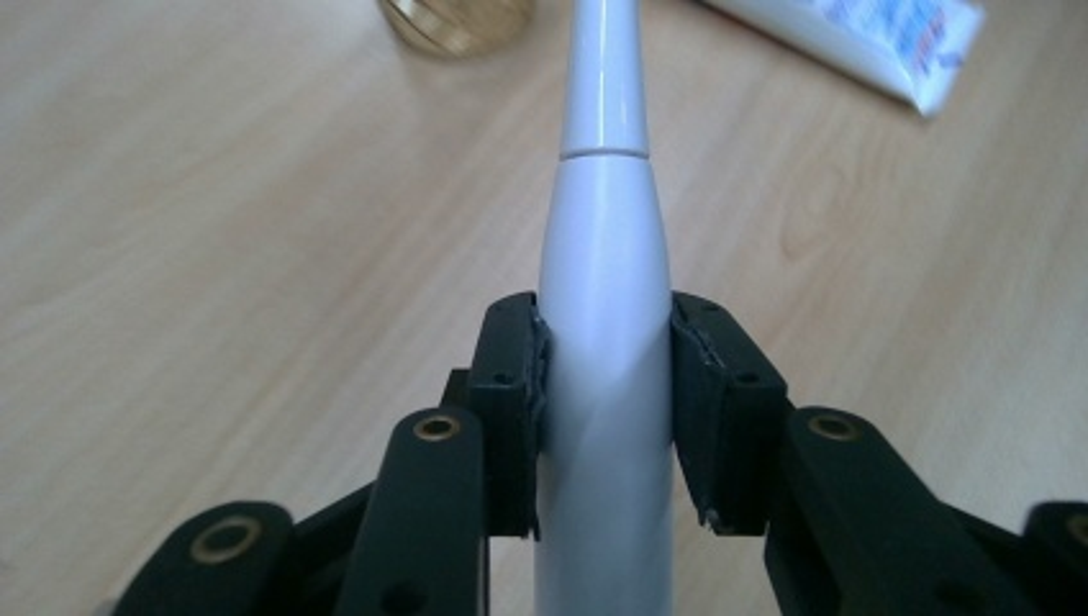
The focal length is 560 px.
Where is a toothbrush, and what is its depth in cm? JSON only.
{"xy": [606, 296], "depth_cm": 8.9}
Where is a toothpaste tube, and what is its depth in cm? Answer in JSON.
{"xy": [894, 42], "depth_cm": 21.6}
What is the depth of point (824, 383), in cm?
19.0
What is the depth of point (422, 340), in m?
0.202
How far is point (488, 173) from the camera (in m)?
0.225
